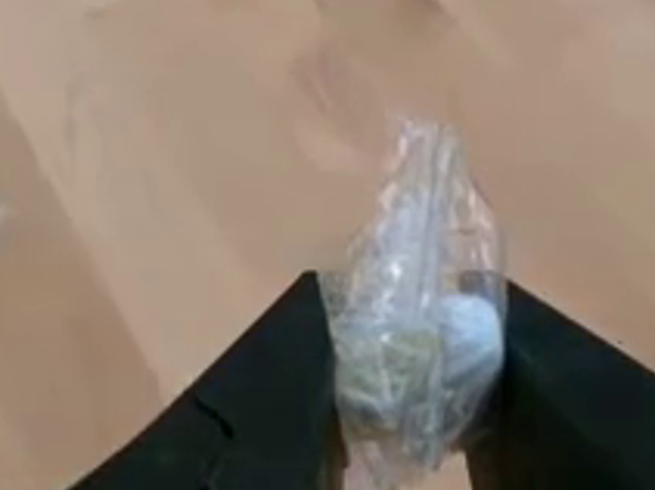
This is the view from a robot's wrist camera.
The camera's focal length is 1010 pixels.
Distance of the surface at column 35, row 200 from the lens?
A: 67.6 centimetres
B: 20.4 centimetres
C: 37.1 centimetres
C
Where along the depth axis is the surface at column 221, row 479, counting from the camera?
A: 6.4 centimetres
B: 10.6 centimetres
A
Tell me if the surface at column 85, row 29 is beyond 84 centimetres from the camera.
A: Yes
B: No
B
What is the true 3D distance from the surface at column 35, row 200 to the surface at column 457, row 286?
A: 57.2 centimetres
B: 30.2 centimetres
B
